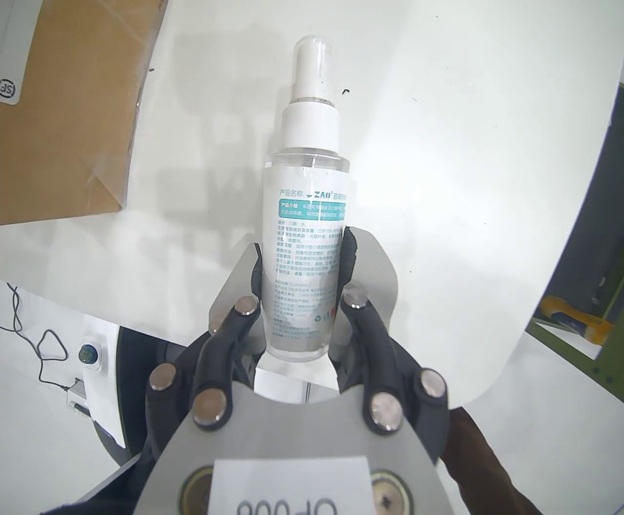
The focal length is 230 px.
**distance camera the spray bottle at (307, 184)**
3.6 in

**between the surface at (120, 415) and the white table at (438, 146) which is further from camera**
The surface at (120, 415)

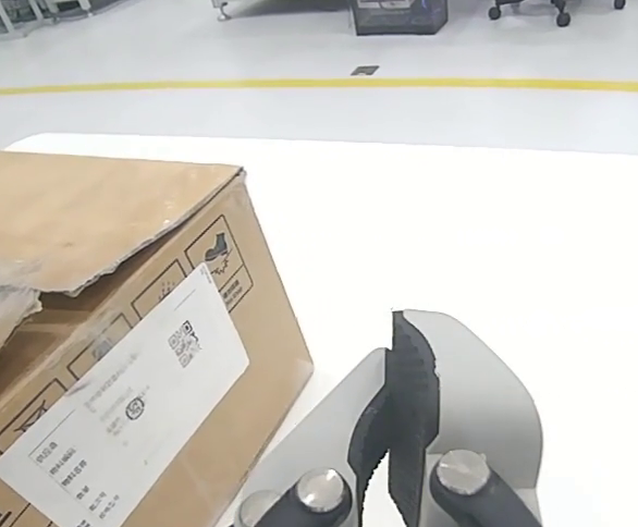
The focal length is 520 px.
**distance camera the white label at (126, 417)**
9.8 in

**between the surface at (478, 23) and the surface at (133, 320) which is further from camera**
The surface at (478, 23)

